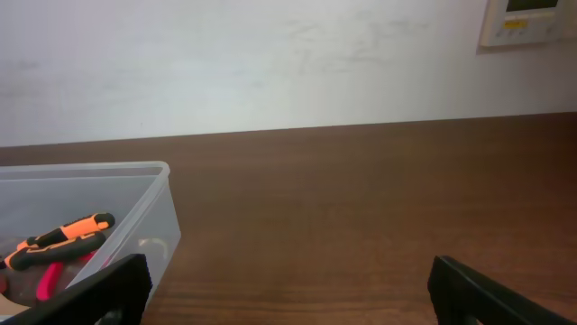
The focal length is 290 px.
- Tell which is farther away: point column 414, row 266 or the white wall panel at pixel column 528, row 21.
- The white wall panel at pixel column 528, row 21
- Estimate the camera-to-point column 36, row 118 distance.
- About 64 cm
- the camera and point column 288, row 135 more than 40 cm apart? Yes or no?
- Yes
